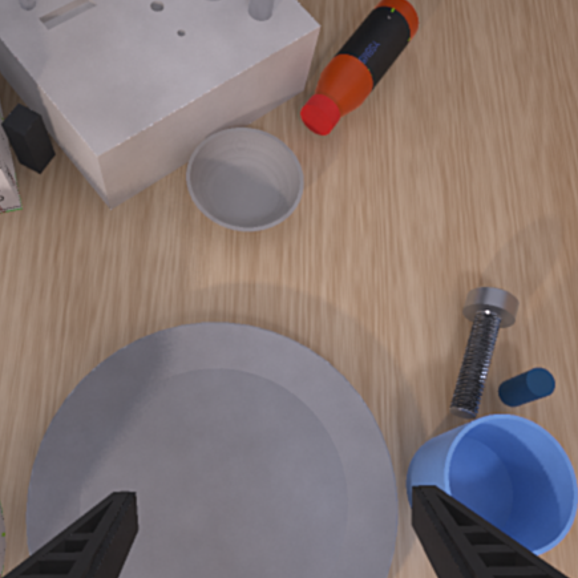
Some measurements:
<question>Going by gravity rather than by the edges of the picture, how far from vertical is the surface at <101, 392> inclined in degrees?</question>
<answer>64</answer>
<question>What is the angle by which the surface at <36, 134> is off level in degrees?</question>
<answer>90</answer>
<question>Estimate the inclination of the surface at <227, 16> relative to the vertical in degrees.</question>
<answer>90</answer>
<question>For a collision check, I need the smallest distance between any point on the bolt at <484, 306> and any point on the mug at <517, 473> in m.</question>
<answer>0.007</answer>
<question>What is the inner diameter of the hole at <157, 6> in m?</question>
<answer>0.010</answer>
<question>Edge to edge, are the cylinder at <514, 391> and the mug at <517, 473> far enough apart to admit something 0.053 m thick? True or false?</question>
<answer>False.</answer>
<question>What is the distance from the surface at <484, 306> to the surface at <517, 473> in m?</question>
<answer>0.122</answer>
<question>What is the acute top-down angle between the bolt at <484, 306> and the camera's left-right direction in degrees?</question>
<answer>70</answer>
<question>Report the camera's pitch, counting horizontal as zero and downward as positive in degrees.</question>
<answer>66</answer>
